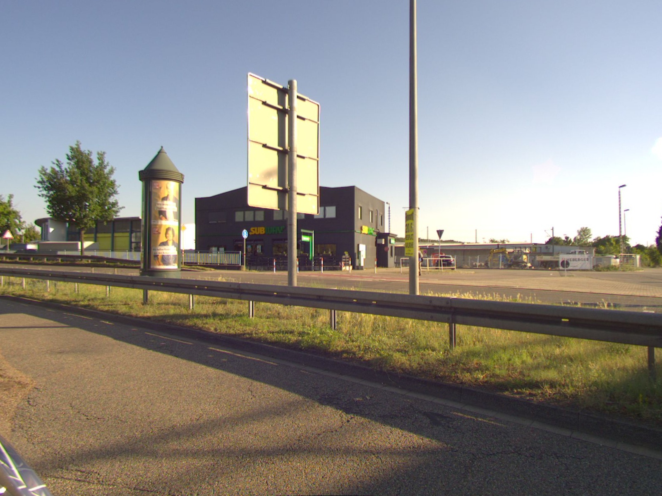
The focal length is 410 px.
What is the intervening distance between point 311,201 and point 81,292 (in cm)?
755

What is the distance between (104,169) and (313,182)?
30966 mm

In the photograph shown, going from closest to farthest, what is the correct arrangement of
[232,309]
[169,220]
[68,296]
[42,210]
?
1. [232,309]
2. [68,296]
3. [169,220]
4. [42,210]

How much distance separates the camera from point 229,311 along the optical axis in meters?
8.98

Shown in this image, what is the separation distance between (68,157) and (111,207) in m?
5.09

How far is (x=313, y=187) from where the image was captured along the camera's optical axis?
1123cm

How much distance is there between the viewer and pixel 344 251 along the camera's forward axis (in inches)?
1458

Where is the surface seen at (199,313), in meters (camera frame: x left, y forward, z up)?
(2.66, 8.35, -1.30)

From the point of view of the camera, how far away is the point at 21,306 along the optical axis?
11616 millimetres

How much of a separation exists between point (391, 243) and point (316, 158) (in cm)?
3373

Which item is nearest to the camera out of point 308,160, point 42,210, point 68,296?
point 308,160

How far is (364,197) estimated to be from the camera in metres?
39.7

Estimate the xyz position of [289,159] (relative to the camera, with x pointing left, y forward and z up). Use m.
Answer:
(1.03, 10.24, 2.13)

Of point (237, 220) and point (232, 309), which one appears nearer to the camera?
point (232, 309)

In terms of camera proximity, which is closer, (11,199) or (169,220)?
(169,220)

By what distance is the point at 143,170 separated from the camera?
53.2ft

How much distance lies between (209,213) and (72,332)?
120 feet

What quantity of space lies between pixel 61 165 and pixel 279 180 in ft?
110

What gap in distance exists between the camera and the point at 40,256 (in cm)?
3660

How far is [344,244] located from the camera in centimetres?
3705

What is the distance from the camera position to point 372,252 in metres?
42.4

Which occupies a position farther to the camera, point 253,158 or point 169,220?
point 169,220

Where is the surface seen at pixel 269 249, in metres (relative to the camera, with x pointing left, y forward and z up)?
(6.01, 40.18, -0.17)
